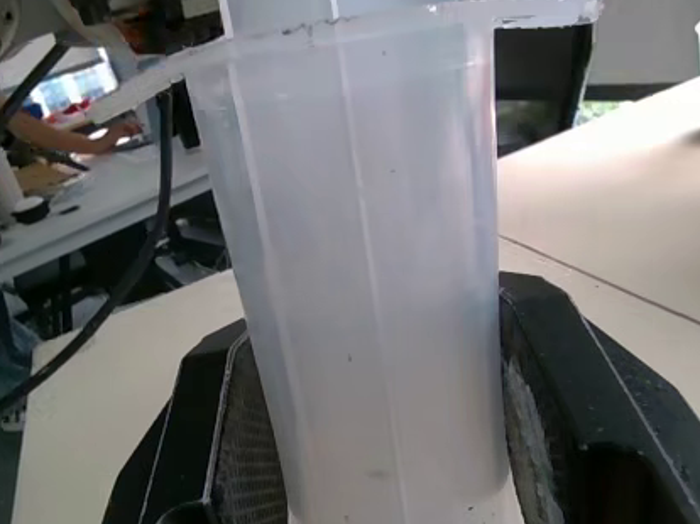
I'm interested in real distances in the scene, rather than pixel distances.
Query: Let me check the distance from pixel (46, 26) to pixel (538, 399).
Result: Just about 222 mm.
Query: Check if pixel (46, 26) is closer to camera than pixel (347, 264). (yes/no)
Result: No.
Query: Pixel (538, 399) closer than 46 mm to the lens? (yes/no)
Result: No.
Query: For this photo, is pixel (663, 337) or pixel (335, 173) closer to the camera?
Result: Pixel (335, 173) is nearer the lens.
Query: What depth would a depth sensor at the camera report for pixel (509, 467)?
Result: Estimated at 86 mm.
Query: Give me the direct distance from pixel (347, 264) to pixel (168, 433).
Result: Somewhere around 26 mm.
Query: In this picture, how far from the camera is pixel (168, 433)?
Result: It's roughly 68 mm from the lens.
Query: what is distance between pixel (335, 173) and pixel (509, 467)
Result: Around 46 mm, point to point.
